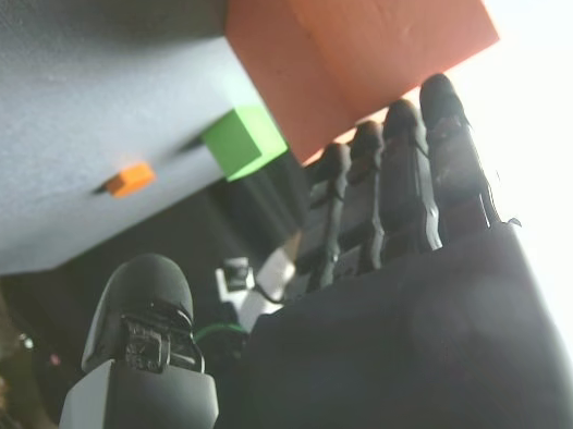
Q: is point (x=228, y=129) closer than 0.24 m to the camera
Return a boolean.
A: False
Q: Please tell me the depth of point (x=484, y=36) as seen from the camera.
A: I'd say 18.1 cm.
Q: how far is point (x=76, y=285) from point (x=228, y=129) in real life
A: Straight line: 60.5 cm.
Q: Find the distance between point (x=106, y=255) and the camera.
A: 83.8 cm from the camera.
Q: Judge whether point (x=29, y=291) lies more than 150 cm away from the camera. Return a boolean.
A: False
